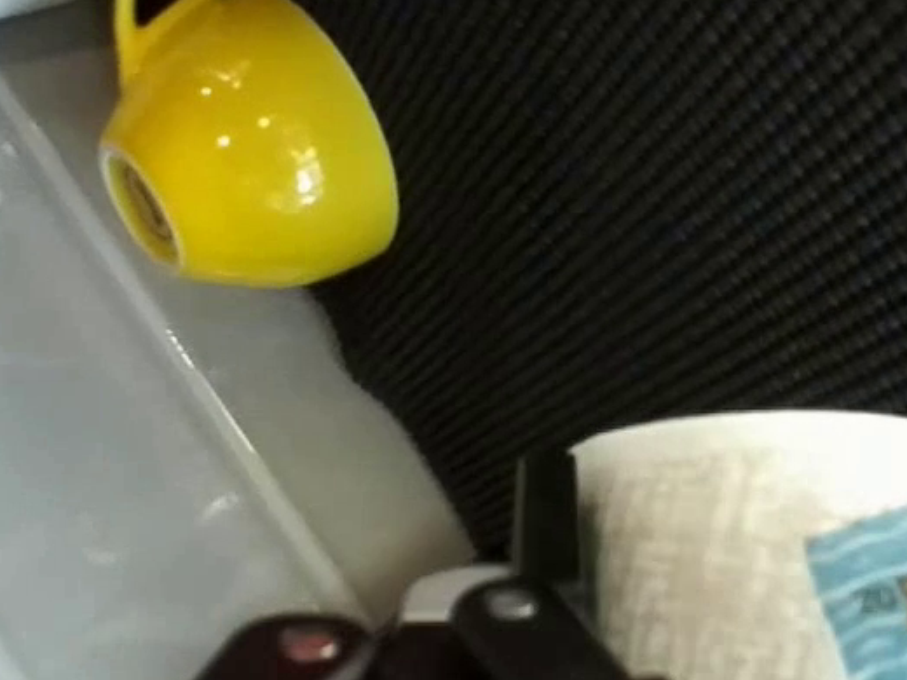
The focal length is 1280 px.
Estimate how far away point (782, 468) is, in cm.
14.8
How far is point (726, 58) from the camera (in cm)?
25.7
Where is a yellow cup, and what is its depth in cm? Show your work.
Pixel: (243, 145)
Edges: (123, 99), (377, 123)
Size in pixels = √((377 − 123)² + (123 − 99)²) = 255 px
Physical size ≈ 7.4 cm
Distance = focal length × physical size / size in pixels = 1280 × 7.4 / 255 = 37.1 cm
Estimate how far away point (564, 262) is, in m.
0.341
